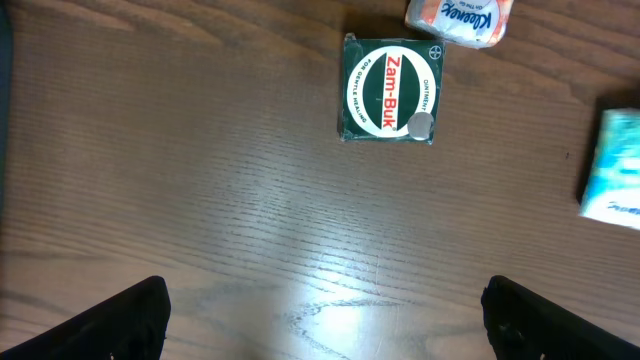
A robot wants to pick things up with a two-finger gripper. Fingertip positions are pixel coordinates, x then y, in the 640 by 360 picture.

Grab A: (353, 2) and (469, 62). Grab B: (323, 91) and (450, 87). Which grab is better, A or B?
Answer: B

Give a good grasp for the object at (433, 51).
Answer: [[324, 86], [447, 94]]

